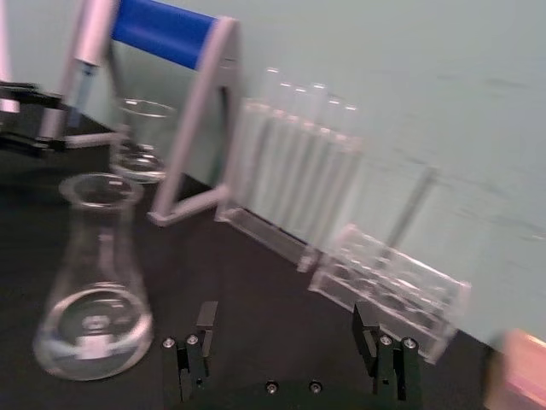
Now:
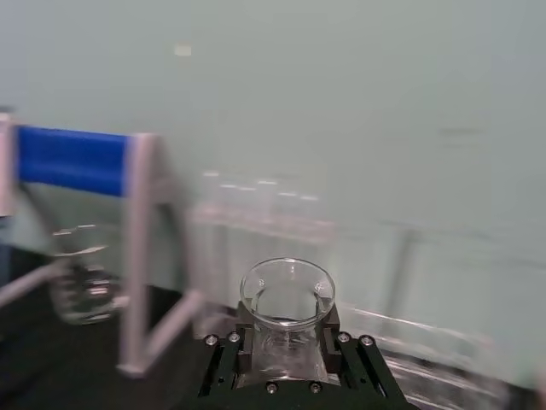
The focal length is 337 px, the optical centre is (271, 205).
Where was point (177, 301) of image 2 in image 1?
[207, 191]
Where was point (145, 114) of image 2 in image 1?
[231, 12]
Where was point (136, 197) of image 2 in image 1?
[206, 69]
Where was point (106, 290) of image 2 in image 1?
[151, 163]
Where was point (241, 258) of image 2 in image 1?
[275, 165]
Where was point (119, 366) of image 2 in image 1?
[149, 213]
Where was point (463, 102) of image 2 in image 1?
[523, 53]
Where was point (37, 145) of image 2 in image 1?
[135, 11]
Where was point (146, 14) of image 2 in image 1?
out of view
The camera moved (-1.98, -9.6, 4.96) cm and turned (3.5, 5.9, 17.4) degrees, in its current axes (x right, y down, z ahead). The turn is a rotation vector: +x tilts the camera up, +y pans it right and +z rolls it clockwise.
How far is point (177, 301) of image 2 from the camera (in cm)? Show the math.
Same point in image 1: (207, 191)
Lens distortion: small
Corrected for the turn = (207, 191) rotated by (-3.5, -5.9, -17.4) degrees = (172, 237)
Disparity in y = 237 - 301 = -64 px
Pixels from centre = 237 - 205 = 32 px
Depth = (focal length · move down - pixels from centre · move ahead) / disparity = (337 · (-9.6) - 32 · 4.96) / (-64) = (-3235.2 - 158.72) / (-64) = -3393.92 / (-64) = 53.0 cm
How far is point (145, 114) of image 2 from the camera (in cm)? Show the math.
Same point in image 1: (231, 12)
Lens distortion: small
Corrected for the turn = (231, 12) rotated by (-3.5, -5.9, -17.4) degrees = (145, 59)
Disparity in y = 59 - 114 = -55 px
Pixels from centre = 59 - 205 = -146 px
Depth = (focal length · move down - pixels from centre · move ahead) / disparity = (337 · (-9.6) - (-146) · 4.96) / (-55) = (-3235.2 - (-724.16)) / (-55) = -2511.04 / (-55) = 45.7 cm
